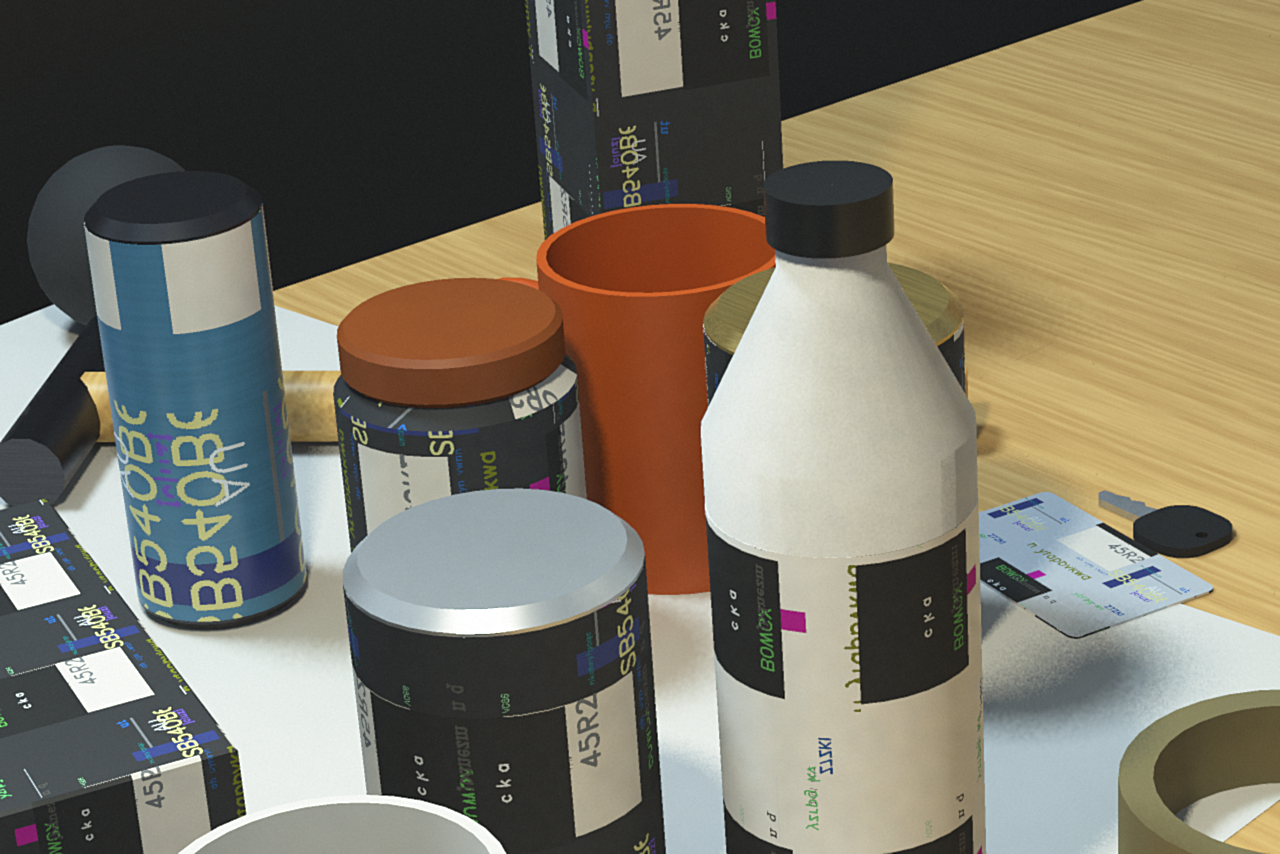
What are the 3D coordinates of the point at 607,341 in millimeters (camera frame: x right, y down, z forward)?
(-10, -26, 962)

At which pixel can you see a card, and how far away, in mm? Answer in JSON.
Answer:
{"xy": [1075, 567], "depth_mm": 990}

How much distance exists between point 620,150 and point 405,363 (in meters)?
0.226

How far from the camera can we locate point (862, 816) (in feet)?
2.537

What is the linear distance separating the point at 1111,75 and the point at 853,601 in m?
0.719

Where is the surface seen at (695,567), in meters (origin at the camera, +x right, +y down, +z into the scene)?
(0.017, 0.043, 0.989)

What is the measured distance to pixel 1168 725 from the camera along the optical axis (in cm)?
85.3

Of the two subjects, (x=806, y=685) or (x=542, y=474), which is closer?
(x=806, y=685)

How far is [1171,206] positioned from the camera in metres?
1.271

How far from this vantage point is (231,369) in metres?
0.956

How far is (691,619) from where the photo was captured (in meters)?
0.977

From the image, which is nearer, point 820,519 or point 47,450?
point 820,519

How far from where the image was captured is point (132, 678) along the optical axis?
2.475 ft

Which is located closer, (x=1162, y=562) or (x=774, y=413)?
(x=774, y=413)

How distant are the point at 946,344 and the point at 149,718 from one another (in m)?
0.269

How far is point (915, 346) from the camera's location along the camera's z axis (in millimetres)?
746

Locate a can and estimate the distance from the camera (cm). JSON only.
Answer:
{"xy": [197, 397], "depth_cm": 95.5}

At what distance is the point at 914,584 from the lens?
2.466 ft

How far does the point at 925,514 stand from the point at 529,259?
1.755 ft
